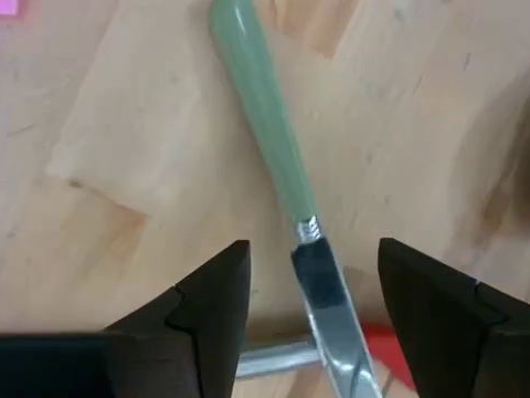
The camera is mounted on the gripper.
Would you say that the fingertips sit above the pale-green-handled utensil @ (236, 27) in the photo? no
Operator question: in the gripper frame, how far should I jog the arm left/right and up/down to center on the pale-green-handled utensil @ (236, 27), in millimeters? 31 mm to the left and 69 mm up
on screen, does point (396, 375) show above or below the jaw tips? below
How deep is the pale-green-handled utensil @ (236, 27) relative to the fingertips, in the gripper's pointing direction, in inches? 2.6 in
